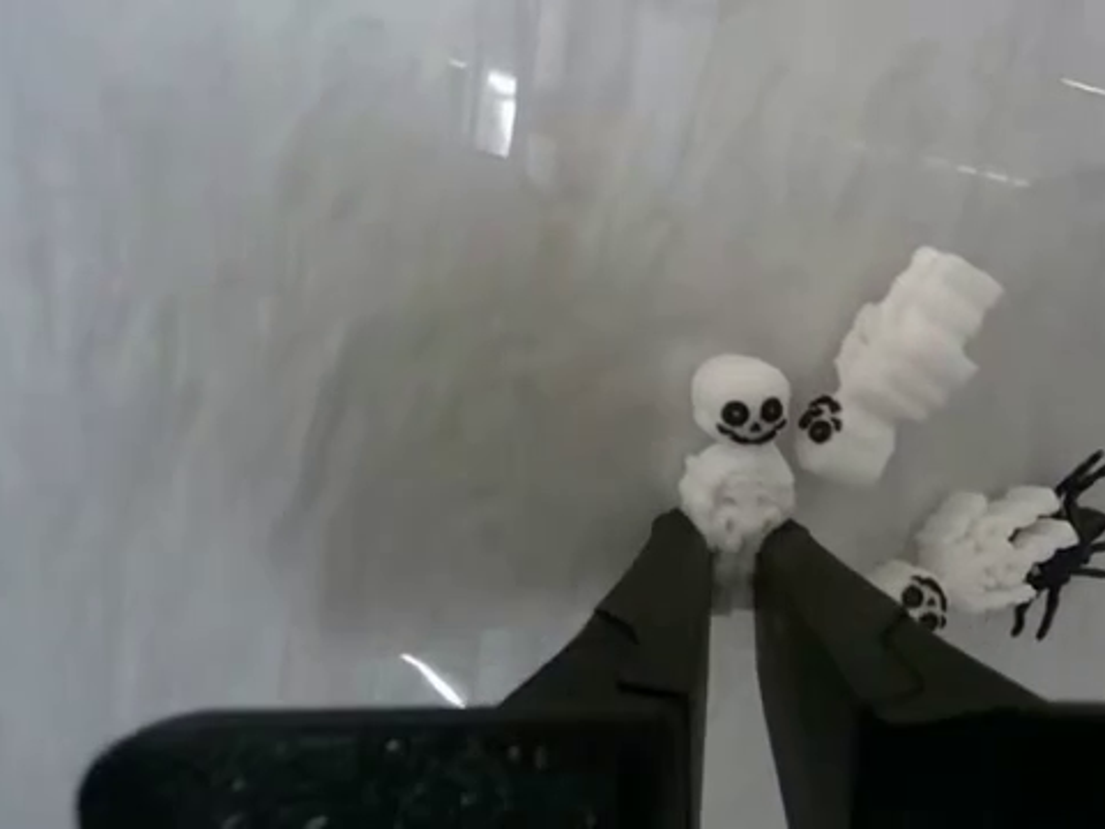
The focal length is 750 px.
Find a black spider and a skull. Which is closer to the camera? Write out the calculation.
Black spider: at (1069, 565), depth ≈ 11.8 cm
Skull: at (740, 388), depth ≈ 9.3 cm
Comparison: 9.3 < 11.8
Closer to the camera: skull
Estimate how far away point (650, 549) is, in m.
0.09
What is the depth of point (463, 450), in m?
0.09
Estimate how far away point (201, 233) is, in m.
0.07
